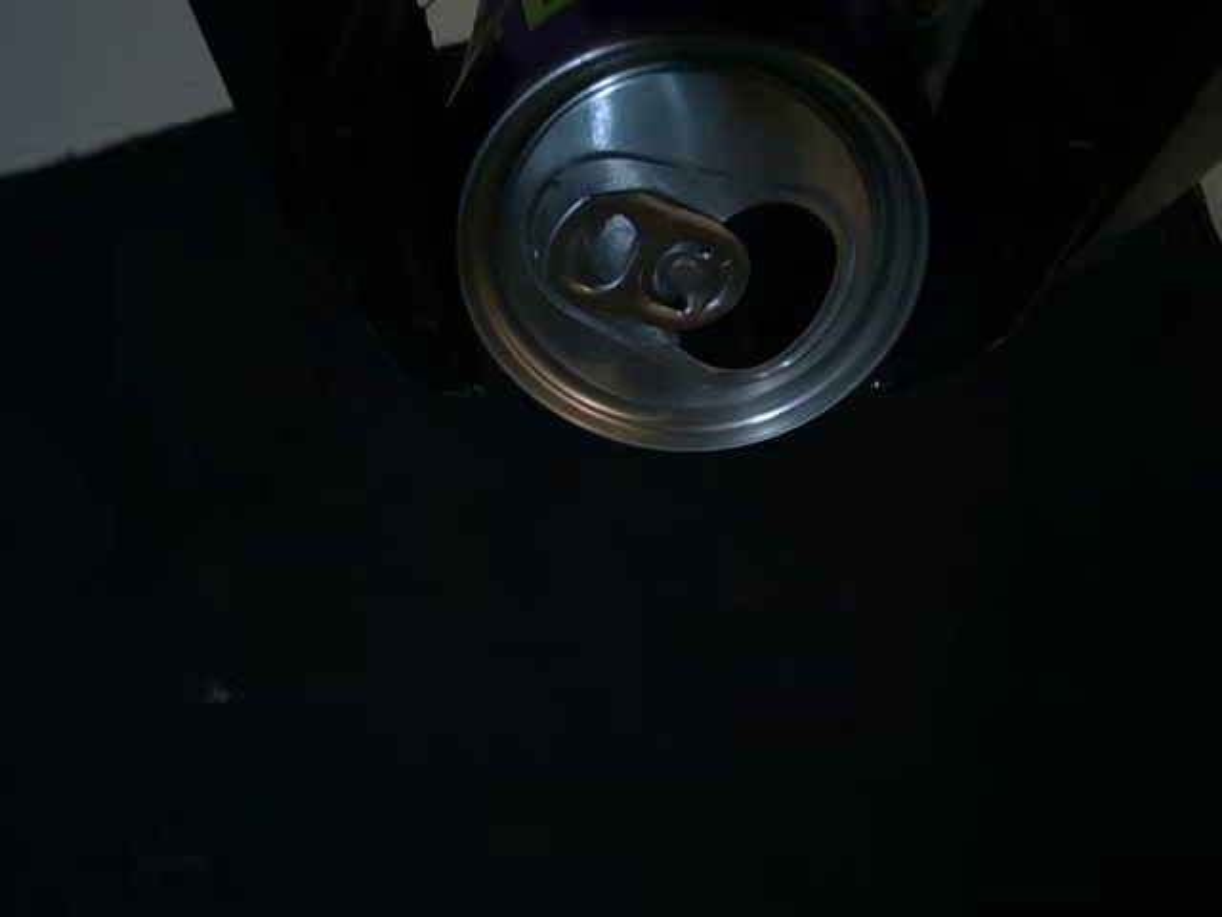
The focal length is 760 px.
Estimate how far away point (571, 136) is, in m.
0.07
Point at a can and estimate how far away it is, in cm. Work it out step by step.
Position in the image: (694, 220)
Edge pixels: (459, 225), (927, 225)
Apparent size = 927 − 459 = 468 px
Physical size ≈ 4.9 cm
Distance = focal length × physical size ÷ apparent size = 760 × 4.9 ÷ 468 = 8.0 cm
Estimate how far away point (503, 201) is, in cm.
7.8
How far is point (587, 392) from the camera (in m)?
0.09
